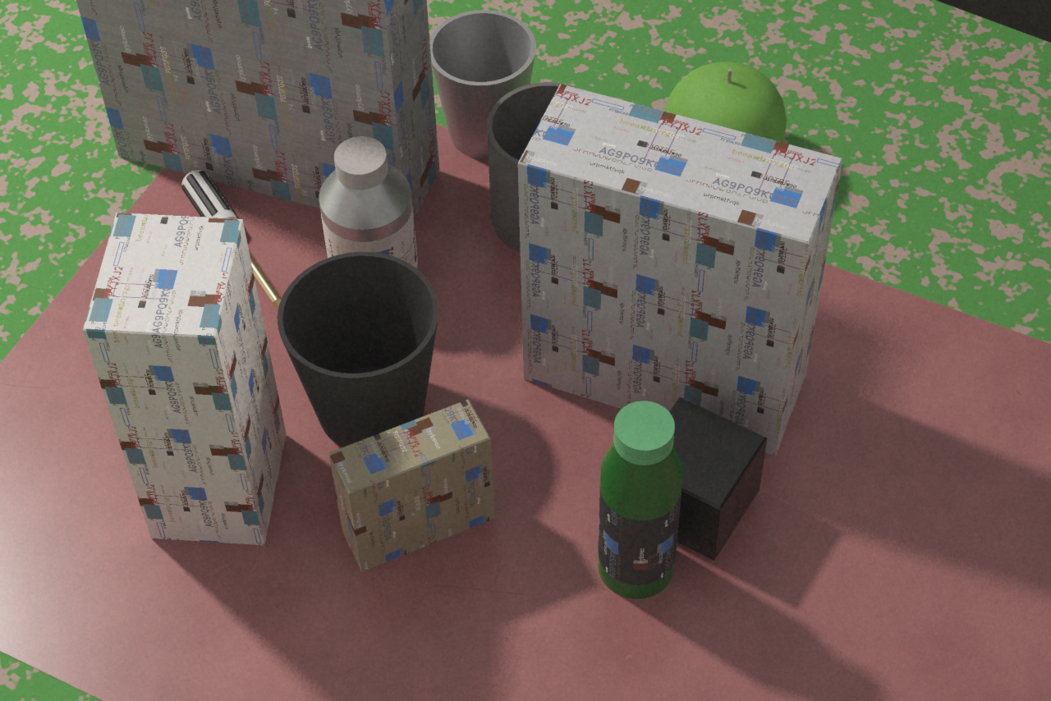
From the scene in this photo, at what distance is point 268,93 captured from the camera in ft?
3.708

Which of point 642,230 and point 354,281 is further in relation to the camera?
point 354,281

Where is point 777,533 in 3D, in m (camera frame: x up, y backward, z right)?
(-0.102, -1.049, 0.141)

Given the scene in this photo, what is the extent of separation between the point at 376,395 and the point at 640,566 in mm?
171

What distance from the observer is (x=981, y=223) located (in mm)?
1186

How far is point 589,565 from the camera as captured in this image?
1038mm

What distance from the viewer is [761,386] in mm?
1034

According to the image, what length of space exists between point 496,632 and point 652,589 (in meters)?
0.088

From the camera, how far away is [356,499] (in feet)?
3.221

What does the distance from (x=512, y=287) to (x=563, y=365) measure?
8.9cm

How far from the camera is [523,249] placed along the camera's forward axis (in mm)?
1021

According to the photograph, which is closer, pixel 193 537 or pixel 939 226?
pixel 193 537

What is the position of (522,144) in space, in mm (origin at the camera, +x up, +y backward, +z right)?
(130, -1186, -2)

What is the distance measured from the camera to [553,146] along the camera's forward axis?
97.4cm

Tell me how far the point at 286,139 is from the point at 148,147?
112mm

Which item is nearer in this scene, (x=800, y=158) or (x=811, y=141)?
(x=800, y=158)

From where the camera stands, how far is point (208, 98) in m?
1.154
